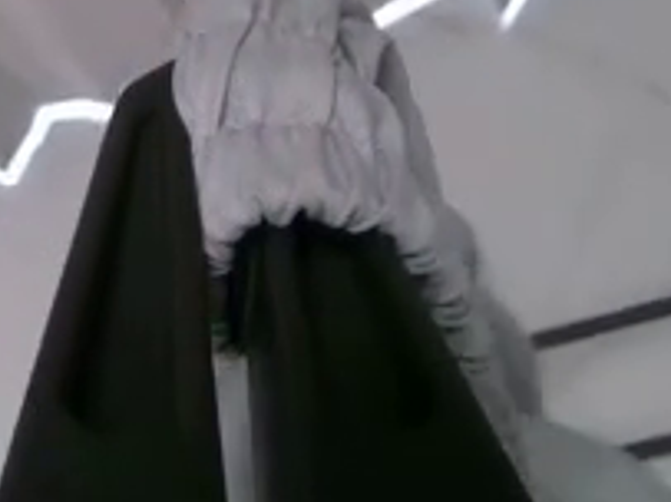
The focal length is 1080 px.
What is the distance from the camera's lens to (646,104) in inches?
54.52

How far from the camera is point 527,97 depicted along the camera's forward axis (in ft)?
4.720

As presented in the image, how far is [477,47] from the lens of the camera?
4.907 ft

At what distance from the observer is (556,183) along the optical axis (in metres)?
1.368

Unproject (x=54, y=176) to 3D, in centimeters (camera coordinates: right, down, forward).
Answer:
(-42.6, -11.0, 159.6)

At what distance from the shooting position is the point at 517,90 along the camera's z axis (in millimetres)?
1443

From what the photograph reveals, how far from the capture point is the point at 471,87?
4.818ft

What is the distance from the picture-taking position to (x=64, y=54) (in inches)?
60.63

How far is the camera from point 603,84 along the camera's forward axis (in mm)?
1415

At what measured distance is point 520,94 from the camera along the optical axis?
4.730 feet
